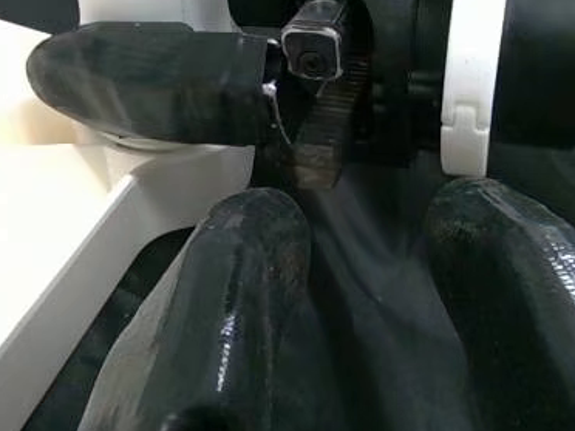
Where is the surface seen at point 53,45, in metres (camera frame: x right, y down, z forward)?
(-0.048, -0.035, 0.129)

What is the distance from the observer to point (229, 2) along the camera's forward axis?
14.8cm

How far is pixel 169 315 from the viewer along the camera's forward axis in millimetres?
67

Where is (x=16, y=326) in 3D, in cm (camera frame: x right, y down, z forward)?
(-5.5, 2.2, 13.1)

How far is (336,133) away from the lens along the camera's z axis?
116 mm

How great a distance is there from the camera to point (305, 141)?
4.61 inches

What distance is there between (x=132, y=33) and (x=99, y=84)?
0.040 ft

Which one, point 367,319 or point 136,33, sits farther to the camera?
point 367,319

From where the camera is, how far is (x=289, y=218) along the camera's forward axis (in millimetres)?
94

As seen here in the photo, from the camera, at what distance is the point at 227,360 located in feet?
0.205

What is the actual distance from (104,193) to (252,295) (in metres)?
0.098

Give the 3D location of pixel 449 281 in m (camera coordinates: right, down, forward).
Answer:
(0.023, 0.009, 0.088)

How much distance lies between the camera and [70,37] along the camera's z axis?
0.420ft

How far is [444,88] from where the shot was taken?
0.362 feet

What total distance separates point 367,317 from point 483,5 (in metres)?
0.101

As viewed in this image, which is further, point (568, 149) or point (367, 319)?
point (367, 319)

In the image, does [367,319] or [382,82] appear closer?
[382,82]

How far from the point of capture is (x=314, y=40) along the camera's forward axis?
0.355 feet

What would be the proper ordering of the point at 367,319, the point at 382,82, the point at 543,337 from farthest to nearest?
1. the point at 367,319
2. the point at 382,82
3. the point at 543,337

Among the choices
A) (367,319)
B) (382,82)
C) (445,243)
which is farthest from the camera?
(367,319)

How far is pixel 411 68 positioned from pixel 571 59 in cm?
2.9

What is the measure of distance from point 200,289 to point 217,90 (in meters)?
0.053
